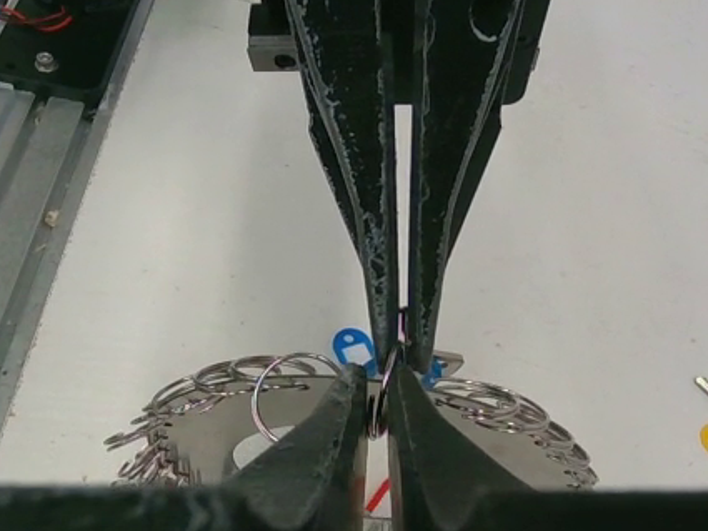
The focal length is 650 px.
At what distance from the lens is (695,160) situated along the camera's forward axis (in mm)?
534

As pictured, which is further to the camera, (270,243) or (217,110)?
(217,110)

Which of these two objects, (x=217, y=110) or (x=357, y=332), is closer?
(x=357, y=332)

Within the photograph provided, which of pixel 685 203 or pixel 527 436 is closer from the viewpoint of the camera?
pixel 527 436

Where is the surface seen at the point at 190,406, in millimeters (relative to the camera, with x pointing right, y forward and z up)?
(-42, 169, -37)

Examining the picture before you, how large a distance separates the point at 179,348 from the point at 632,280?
0.993 ft

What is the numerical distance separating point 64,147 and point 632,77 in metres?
0.475

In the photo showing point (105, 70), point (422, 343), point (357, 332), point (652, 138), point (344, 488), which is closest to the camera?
point (344, 488)

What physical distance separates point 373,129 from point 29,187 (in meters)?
0.321

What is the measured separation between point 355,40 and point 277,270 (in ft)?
0.878

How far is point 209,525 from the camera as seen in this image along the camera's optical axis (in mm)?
33

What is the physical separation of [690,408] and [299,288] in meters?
0.253

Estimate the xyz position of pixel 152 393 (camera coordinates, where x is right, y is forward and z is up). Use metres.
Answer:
(-0.101, 0.327, -0.065)

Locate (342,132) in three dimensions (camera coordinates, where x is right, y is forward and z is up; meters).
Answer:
(-0.002, 0.132, 0.026)

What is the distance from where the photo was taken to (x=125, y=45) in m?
0.471

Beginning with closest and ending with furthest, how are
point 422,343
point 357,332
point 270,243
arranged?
point 422,343, point 357,332, point 270,243

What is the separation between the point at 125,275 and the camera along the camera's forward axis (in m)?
0.363

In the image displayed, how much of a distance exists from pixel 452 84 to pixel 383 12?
0.019 metres

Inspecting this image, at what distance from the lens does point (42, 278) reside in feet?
1.162

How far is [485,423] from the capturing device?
6.20 inches

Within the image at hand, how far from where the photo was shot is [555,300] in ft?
1.364

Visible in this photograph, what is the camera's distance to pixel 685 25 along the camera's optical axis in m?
0.660

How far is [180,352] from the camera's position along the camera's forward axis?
13.49 inches
